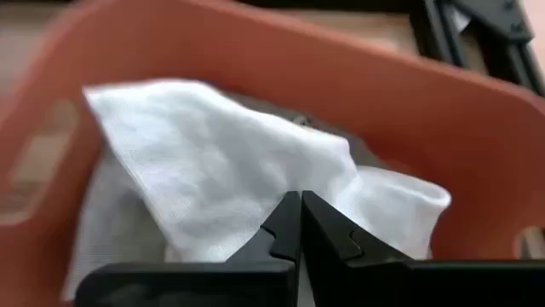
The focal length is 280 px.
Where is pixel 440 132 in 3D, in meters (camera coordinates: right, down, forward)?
(0.082, -0.011, 0.138)

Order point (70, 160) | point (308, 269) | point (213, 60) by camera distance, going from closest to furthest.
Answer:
point (308, 269), point (70, 160), point (213, 60)

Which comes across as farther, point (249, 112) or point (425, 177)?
point (425, 177)

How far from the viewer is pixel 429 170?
6.30 inches

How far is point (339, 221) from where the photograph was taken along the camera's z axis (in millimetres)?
77

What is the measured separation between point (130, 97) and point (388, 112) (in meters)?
0.118

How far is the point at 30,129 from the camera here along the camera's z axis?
0.094 metres

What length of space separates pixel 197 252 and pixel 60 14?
0.196m

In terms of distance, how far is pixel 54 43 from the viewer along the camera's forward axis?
9.4 cm

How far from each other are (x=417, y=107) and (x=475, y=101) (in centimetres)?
2.3

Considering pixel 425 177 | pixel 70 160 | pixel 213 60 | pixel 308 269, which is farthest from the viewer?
pixel 425 177

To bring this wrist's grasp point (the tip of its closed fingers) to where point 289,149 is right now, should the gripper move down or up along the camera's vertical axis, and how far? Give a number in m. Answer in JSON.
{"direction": "up", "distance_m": 0.020}

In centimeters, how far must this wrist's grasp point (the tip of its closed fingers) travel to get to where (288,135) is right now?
2.7

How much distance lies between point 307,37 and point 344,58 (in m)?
0.018

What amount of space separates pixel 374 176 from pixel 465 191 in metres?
0.060

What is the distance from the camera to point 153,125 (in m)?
0.114

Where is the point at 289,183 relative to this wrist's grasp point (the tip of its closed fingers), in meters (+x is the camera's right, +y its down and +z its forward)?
(-0.005, -0.006, 0.005)

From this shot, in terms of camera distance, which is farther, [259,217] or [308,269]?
[259,217]

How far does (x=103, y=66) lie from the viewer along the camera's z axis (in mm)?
112

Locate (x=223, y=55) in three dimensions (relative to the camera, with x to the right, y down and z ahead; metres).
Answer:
(-0.025, -0.046, 0.128)

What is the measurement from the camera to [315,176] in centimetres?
11.3

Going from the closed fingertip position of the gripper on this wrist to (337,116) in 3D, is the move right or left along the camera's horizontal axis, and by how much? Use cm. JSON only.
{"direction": "right", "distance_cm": 2.2}

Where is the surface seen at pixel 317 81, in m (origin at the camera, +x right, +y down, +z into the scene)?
(0.019, -0.034, 0.131)

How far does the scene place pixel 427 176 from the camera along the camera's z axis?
0.162 m

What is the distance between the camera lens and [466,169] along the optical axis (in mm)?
143

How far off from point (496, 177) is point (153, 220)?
0.526 feet
